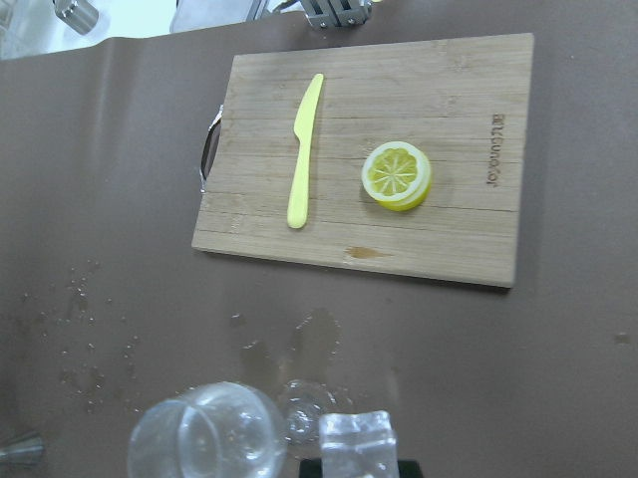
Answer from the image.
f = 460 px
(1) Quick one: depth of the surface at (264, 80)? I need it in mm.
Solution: 529 mm
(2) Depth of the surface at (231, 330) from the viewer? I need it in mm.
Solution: 484 mm
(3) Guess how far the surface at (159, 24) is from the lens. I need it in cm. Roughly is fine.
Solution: 80 cm
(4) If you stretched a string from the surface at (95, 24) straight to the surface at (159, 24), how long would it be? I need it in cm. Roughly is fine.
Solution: 16 cm
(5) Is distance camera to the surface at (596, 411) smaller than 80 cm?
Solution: Yep
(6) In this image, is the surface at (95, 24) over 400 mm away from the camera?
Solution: Yep
